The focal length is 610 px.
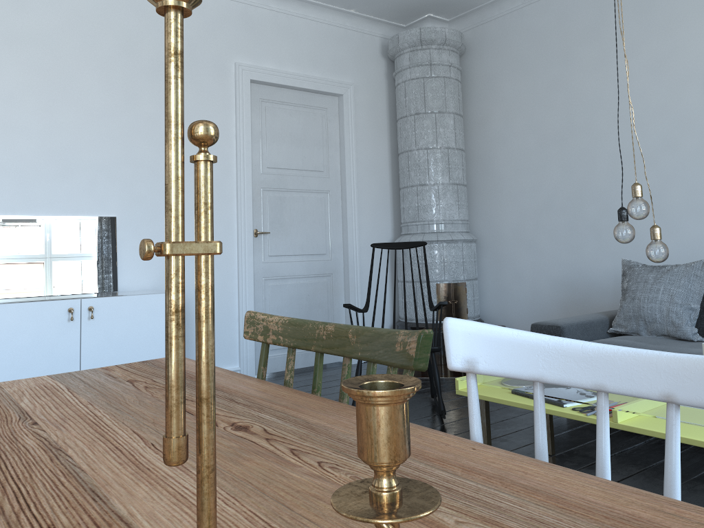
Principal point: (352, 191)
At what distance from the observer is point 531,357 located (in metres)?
0.69

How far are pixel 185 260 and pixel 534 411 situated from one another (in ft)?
13.0

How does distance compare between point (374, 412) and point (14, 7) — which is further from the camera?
point (14, 7)

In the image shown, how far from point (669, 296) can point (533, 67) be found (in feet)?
7.61

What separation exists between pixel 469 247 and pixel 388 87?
171 cm

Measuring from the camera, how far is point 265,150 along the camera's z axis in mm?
4955

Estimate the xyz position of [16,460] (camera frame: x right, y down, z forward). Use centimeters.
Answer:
(-37, 29, 66)

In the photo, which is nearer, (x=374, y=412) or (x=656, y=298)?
(x=374, y=412)

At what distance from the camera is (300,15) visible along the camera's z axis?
5.23 m

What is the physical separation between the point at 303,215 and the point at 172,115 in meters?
4.76

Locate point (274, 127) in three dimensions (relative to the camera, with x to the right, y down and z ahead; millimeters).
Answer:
(-641, -533, 5021)

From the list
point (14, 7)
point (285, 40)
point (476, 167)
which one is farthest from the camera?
point (476, 167)

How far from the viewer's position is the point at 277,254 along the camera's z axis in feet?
16.1

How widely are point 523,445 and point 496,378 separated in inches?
249

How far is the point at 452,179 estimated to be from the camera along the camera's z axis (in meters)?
5.24

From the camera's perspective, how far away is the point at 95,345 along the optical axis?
3.44 metres

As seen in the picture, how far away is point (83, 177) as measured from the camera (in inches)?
158

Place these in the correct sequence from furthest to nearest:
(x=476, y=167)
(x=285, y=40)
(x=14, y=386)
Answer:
1. (x=476, y=167)
2. (x=285, y=40)
3. (x=14, y=386)

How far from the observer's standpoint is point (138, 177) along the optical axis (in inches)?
167

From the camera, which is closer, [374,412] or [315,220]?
[374,412]

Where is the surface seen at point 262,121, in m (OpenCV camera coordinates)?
(-0.73, -0.58, 4.97)

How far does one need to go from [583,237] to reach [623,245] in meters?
0.33

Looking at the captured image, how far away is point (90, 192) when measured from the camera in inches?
159
